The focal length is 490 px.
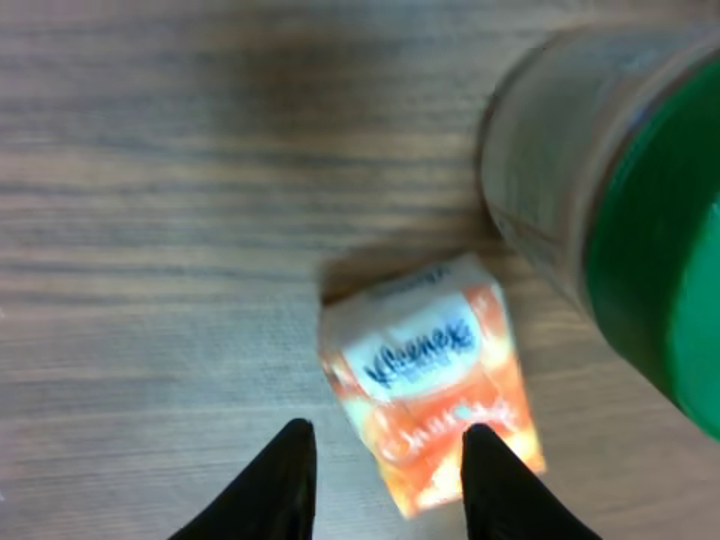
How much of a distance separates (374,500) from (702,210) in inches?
6.63

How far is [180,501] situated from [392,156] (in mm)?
144

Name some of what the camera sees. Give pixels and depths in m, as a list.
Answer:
- green-lidded can [699,227]: 0.059 m
- orange Kleenex tissue pack [422,353]: 0.127 m

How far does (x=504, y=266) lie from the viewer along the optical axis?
5.94 inches

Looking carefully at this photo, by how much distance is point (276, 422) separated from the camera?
0.17 meters

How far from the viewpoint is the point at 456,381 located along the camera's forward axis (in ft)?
0.42

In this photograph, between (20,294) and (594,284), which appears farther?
(20,294)

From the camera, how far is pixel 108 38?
115 mm

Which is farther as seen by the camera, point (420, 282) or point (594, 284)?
point (420, 282)

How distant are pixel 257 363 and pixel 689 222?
12.8 cm

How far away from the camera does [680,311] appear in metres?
0.06

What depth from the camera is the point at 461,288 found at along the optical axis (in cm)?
12.9

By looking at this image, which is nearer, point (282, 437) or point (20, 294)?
point (282, 437)

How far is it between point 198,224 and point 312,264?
1.31 inches

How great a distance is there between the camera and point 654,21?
0.12 m

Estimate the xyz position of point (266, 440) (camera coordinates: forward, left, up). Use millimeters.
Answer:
(172, 32, -59)

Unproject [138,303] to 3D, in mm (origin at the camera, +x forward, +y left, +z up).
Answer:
(145, 63, -10)

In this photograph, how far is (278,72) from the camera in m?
0.12
